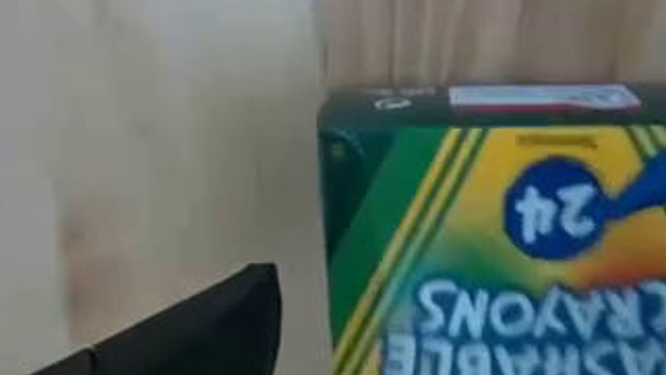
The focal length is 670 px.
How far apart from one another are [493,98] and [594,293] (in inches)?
1.46

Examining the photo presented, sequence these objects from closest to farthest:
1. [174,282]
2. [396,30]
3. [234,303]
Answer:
[234,303] < [396,30] < [174,282]

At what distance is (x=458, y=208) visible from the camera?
100 millimetres

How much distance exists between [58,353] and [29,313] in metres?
0.01

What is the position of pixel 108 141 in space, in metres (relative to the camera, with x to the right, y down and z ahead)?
(-0.043, -0.009, 0.141)

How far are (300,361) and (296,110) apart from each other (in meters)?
0.06

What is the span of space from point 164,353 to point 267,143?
64 millimetres

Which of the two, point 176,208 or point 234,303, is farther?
point 176,208

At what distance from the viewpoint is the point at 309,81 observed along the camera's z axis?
130 millimetres

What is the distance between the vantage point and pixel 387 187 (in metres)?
0.10

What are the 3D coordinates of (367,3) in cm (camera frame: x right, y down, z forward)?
(0.7, -3.4, 12.4)

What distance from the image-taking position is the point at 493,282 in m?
0.10

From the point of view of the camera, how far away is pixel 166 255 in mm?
148

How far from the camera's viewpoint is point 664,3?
0.375 feet

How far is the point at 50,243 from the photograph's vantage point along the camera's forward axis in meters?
0.15

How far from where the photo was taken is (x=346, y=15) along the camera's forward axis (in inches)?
4.93

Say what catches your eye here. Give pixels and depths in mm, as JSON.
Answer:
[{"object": "green-and-yellow cardboard crayon box", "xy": [553, 295], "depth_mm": 101}]

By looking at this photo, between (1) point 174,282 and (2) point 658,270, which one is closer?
(2) point 658,270
